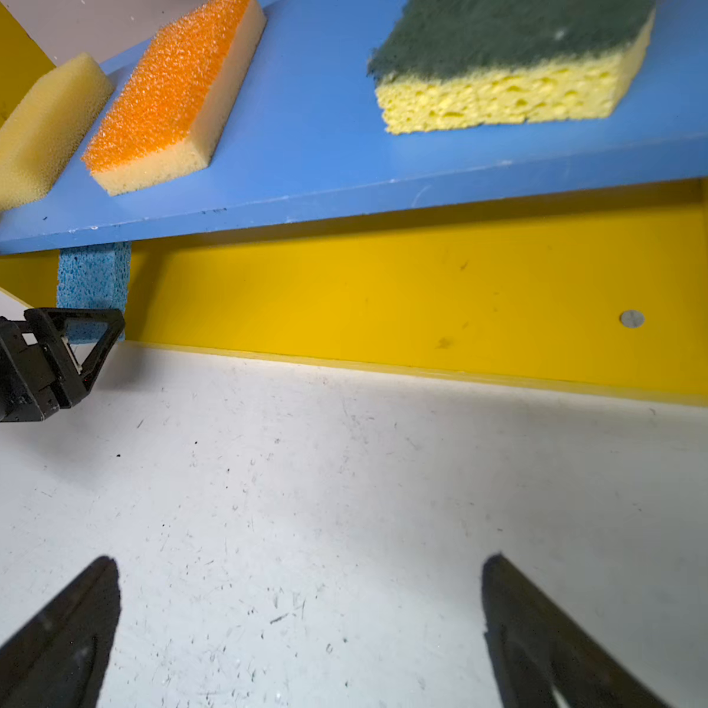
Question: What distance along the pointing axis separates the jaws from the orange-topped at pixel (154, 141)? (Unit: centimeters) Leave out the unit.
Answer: 13.9

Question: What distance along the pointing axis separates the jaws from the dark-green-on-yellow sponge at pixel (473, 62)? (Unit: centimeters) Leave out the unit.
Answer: 6.5

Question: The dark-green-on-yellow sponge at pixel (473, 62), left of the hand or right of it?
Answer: right

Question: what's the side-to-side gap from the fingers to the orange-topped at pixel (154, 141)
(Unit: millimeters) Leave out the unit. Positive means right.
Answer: -68

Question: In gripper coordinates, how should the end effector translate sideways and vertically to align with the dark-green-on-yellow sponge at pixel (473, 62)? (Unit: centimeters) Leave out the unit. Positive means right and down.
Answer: 4.6, -10.4

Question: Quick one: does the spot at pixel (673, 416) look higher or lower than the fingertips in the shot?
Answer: higher

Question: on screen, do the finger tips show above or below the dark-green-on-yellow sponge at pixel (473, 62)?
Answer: below

